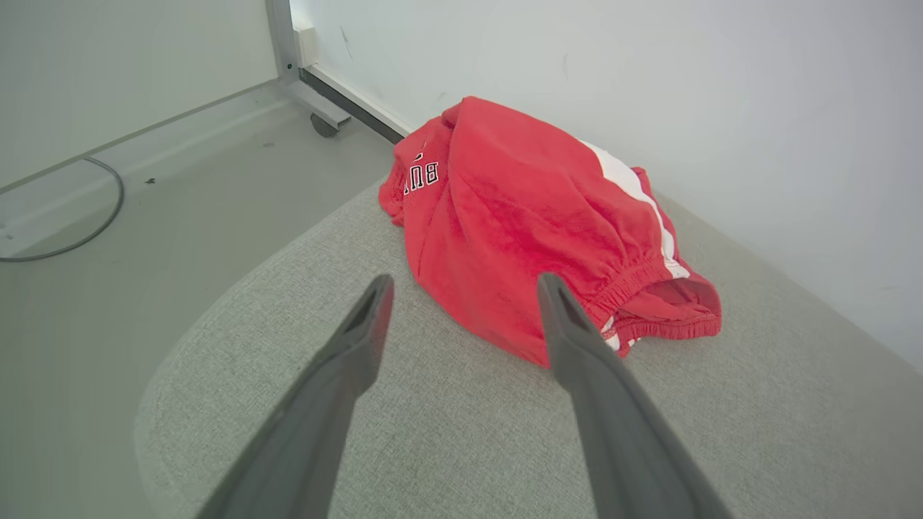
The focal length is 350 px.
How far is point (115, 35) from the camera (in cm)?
51.7
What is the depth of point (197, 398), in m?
0.220
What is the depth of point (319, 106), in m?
0.856
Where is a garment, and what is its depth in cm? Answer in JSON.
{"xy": [517, 204], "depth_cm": 24.6}
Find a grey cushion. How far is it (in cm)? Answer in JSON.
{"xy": [787, 397], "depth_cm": 29.8}
